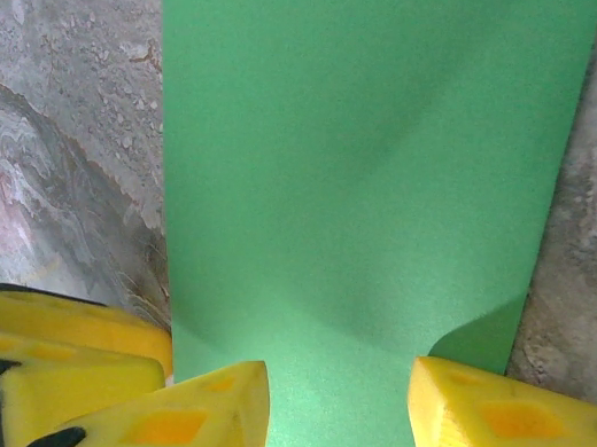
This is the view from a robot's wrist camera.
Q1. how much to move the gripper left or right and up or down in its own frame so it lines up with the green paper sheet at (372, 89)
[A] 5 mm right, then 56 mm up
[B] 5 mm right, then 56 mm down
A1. [A]

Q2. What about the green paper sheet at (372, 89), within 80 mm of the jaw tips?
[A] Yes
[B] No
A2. [A]

